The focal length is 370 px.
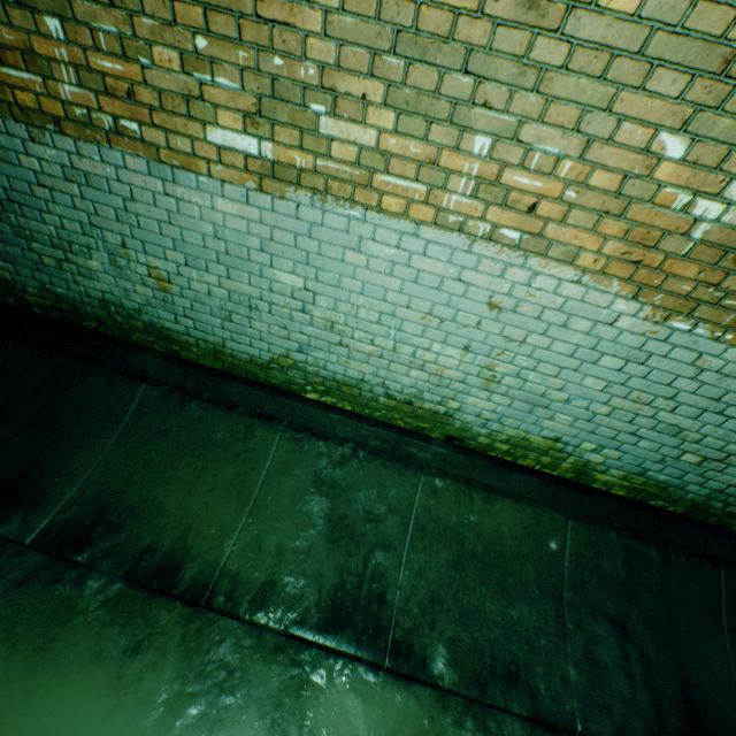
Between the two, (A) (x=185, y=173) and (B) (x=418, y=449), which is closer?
(A) (x=185, y=173)

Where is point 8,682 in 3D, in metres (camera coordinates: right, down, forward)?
(-2.01, 1.76, 2.06)

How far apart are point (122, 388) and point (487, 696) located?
355 cm

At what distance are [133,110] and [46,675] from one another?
10.5 ft

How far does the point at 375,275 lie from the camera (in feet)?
7.55

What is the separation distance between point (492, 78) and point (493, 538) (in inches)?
117

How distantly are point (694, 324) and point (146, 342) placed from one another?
3890 millimetres

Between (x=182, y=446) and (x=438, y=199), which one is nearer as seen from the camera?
(x=438, y=199)

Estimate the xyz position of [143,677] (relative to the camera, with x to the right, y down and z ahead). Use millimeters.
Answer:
(-1333, 1837, 2182)

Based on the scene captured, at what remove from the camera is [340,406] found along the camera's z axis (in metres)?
3.12

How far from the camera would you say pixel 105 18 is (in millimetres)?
1751

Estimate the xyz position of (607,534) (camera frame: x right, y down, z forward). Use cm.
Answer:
(196, 136, 301)

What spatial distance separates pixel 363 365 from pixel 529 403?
1.23 metres

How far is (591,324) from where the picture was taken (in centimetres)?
218

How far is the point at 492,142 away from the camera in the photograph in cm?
171

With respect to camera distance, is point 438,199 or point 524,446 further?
point 524,446

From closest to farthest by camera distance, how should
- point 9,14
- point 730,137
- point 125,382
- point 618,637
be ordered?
point 730,137
point 9,14
point 618,637
point 125,382

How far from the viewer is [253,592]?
250cm

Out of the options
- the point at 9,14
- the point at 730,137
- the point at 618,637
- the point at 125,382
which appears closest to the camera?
the point at 730,137

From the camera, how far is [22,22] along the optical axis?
185cm

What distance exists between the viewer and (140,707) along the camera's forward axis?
6.85 feet

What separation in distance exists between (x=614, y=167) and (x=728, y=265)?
0.79m

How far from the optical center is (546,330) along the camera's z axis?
2.27 m
